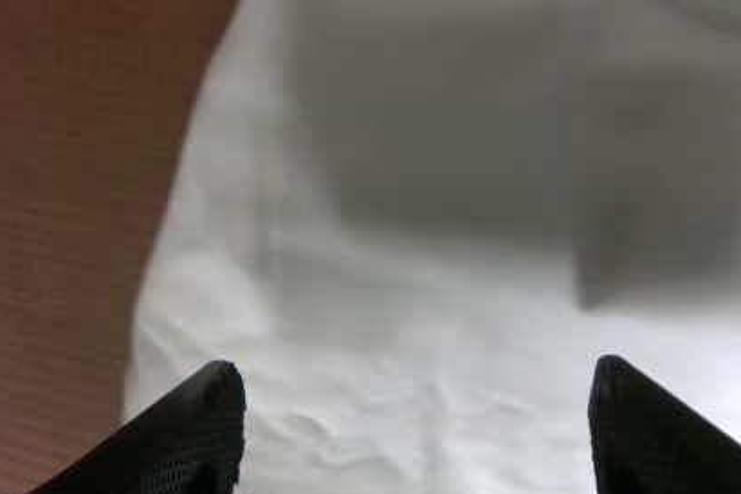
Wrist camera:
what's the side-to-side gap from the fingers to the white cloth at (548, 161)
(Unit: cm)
Right: 3.6 cm.
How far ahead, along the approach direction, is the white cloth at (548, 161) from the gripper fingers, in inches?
Roughly 2.4 in.
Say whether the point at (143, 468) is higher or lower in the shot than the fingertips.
Lower.
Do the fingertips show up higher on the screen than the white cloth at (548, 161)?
No.
